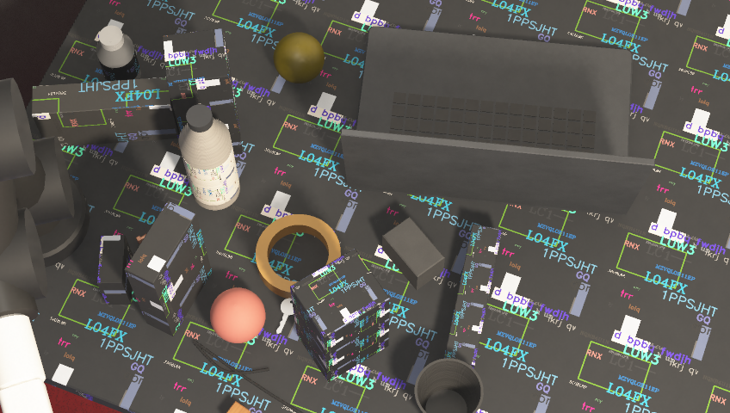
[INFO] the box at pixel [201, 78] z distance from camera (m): 1.69
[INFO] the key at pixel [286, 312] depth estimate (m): 1.77
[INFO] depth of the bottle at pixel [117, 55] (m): 1.84
